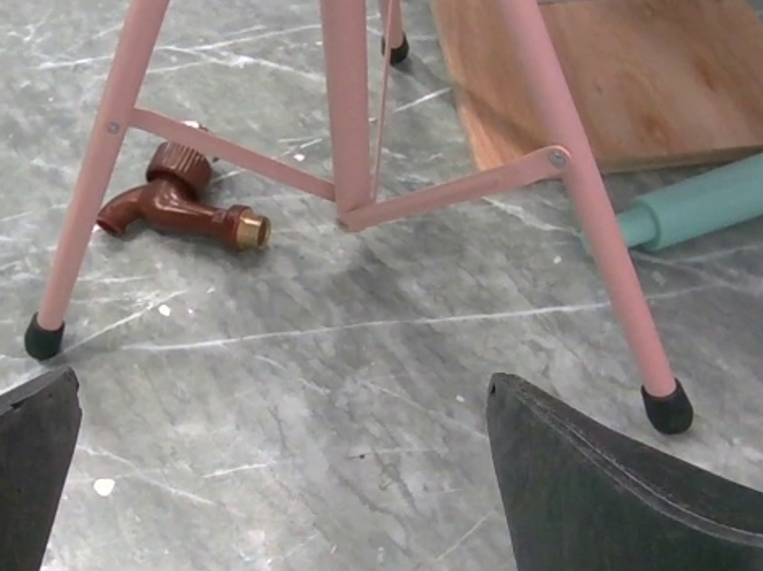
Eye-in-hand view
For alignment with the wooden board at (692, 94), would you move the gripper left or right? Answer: right
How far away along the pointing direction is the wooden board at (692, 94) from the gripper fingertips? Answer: 0.314 meters
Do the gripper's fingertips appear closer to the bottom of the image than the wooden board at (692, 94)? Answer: yes
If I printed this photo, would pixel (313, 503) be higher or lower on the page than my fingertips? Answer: lower
